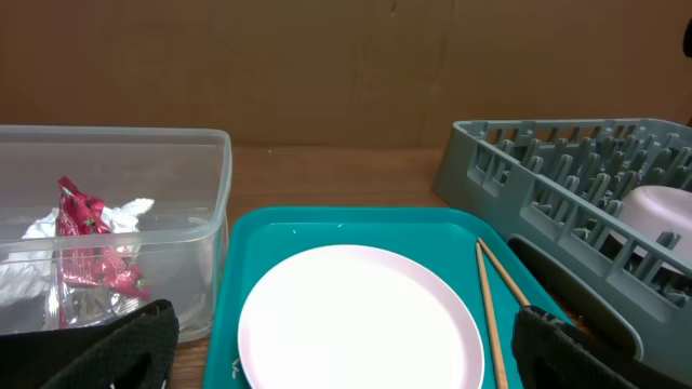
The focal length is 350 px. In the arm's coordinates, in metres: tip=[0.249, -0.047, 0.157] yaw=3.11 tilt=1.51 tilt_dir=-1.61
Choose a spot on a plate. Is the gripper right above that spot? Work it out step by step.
Plate: at (357, 322)
Going straight down, the gripper lands: below the image
Offset right in the image ≈ 0.029 m
Offset up in the image ≈ 0.136 m
Image right, in the arm's axes = (cos(yaw), sin(yaw)) = (cos(3.11), sin(3.11)) = (-1.000, 0.032)
Image up, in the arm's axes = (-sin(yaw), cos(yaw)) = (-0.032, -1.000)
Move = offset right · image right + offset up · image up = 0.029 · (-1.000, 0.032) + 0.136 · (-0.032, -1.000) = (-0.033, -0.135) m
New position = tip + move = (0.249, -0.047) + (-0.033, -0.135) = (0.216, -0.182) m
Length of the move = √((-0.033)² + (-0.135)²) = 0.139 m
Lined up (within 0.02 m)? 0.139 ≥ 0.02, so no
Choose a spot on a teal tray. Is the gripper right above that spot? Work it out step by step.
Teal tray: at (430, 233)
Going straight down, the gripper lands: below the image
Offset right in the image ≈ 0.121 m
Offset up in the image ≈ 0.279 m
Image right, in the arm's axes = (cos(yaw), sin(yaw)) = (cos(3.11), sin(3.11)) = (-1.000, 0.032)
Image up, in the arm's axes = (-sin(yaw), cos(yaw)) = (-0.032, -1.000)
Move = offset right · image right + offset up · image up = 0.121 · (-1.000, 0.032) + 0.279 · (-0.032, -1.000) = (-0.130, -0.275) m
New position = tip + move = (0.249, -0.047) + (-0.130, -0.275) = (0.119, -0.322) m
Length of the move = √((-0.130)² + (-0.275)²) = 0.304 m
Lined up (within 0.02 m)? 0.304 ≥ 0.02, so no
